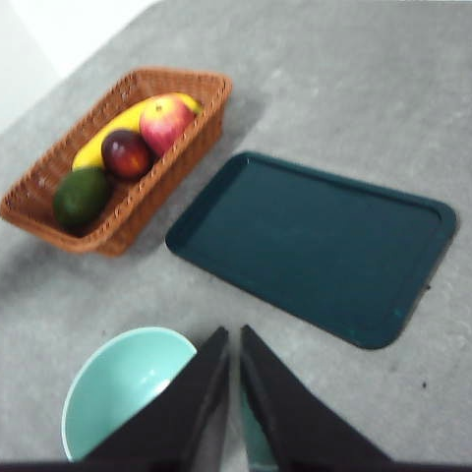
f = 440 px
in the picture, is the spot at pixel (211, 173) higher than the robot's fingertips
Yes.
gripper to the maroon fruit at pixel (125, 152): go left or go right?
Left.
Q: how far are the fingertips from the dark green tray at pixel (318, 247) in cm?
32 cm.
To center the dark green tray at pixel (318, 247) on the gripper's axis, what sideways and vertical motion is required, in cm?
Right: 8 cm and down: 10 cm.
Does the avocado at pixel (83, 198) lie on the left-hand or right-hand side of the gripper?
Left.
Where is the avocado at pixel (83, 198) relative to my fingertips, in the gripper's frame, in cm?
Left: 17 cm, down: 7 cm and forward: 39 cm.
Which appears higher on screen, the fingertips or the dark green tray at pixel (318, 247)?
The dark green tray at pixel (318, 247).
